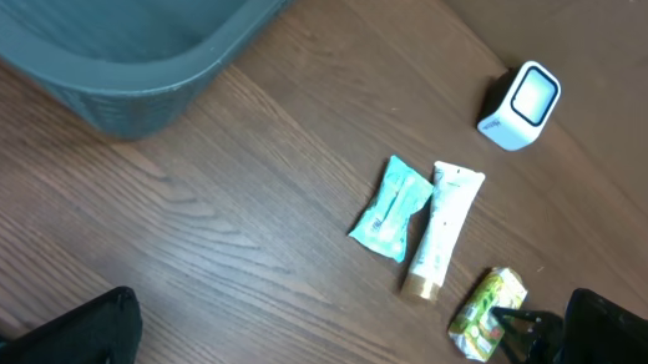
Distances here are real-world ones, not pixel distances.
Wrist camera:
| the point at column 262, row 363–the point at column 13, row 282 distance | 25.9 centimeters |
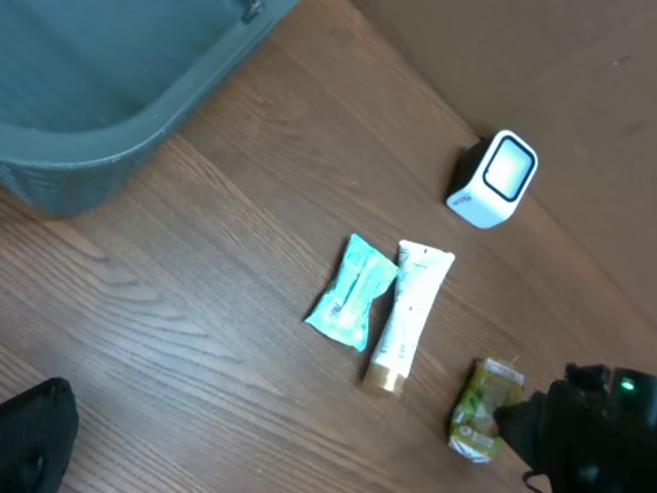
| the point at column 587, row 462–the point at column 249, row 69 distance | 57.9 centimeters |
